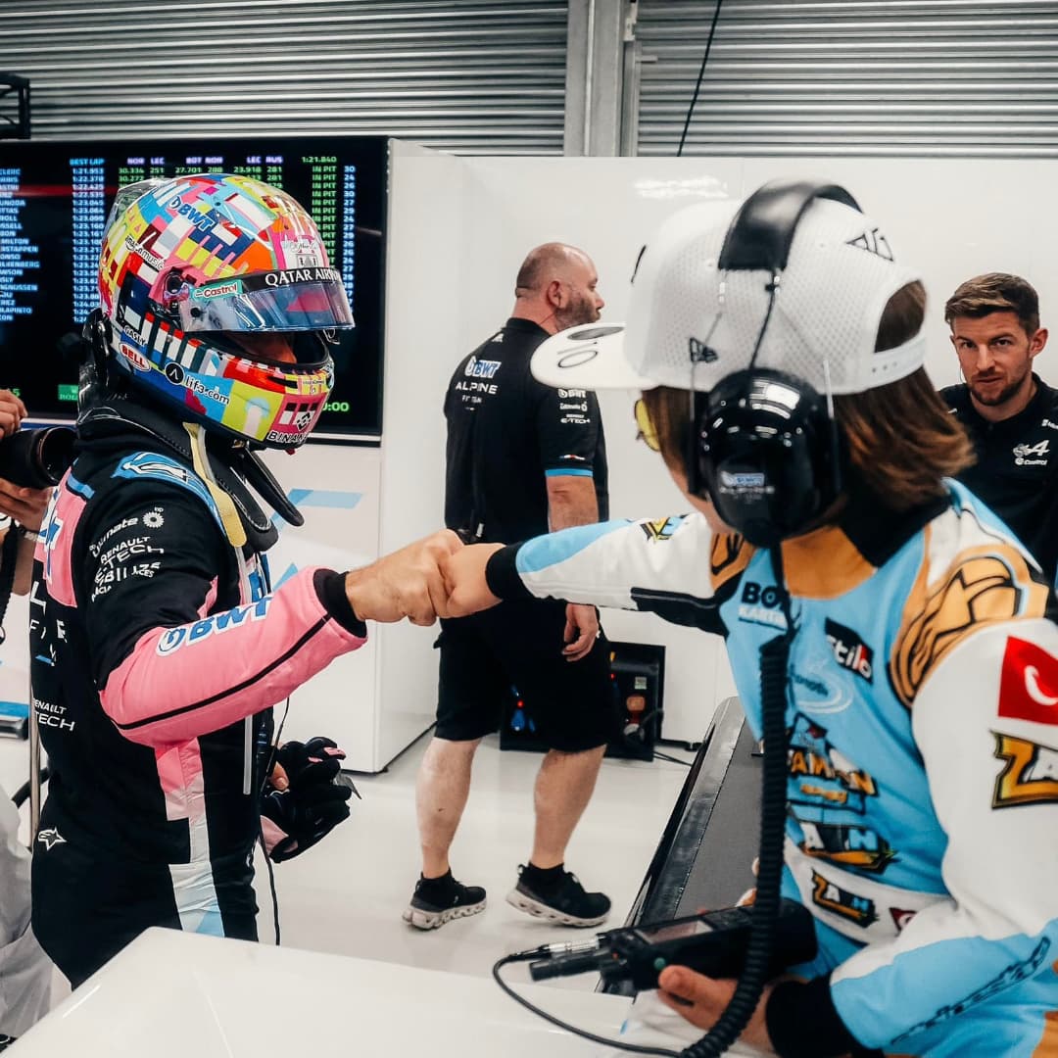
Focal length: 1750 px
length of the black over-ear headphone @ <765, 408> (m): 0.24
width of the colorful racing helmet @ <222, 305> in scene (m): 0.27
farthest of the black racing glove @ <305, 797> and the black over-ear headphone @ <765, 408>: black racing glove
